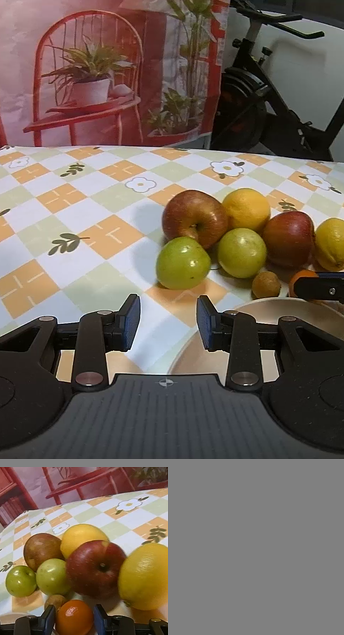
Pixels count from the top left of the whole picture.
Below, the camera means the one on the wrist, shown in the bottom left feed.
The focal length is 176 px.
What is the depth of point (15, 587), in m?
0.234
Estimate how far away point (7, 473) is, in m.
0.711
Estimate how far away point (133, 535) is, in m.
0.251
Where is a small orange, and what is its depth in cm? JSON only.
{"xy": [74, 620], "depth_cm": 13.2}
